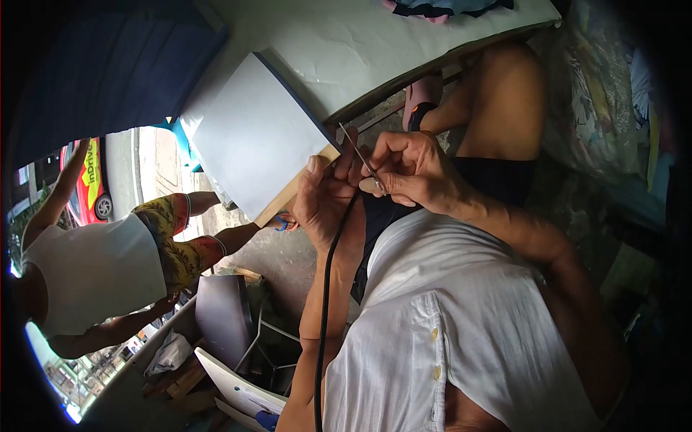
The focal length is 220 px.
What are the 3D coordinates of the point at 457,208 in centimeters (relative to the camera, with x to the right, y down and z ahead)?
(11.9, -0.8, 21.4)

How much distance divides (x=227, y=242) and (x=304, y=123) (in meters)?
0.800

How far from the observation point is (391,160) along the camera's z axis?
0.234 metres

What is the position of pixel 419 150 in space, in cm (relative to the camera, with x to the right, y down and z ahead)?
(7.5, -6.7, 20.8)

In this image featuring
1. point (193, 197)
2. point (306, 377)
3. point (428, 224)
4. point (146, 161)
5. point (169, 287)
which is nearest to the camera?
point (306, 377)

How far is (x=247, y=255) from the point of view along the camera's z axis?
1.358 metres

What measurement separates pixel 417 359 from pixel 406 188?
16.2 cm

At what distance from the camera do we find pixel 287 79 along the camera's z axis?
0.211m

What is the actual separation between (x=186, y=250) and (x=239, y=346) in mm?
942

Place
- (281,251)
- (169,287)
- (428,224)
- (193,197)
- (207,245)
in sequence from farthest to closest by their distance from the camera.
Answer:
1. (281,251)
2. (193,197)
3. (207,245)
4. (169,287)
5. (428,224)

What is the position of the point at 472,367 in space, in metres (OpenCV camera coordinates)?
(0.101, 0.121, 0.124)

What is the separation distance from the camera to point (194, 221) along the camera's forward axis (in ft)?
6.603

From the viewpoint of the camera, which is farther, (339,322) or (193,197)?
(193,197)

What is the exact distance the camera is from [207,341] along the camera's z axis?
125.7cm

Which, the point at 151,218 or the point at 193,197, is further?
the point at 193,197

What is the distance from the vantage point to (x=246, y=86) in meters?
0.208

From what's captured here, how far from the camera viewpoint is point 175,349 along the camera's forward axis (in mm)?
982

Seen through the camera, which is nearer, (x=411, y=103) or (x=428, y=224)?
(x=428, y=224)

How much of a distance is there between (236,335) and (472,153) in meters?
1.547

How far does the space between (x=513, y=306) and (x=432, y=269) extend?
136 mm

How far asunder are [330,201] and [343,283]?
11.5 centimetres

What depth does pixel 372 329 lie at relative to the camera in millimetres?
233

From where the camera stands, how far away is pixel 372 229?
479mm
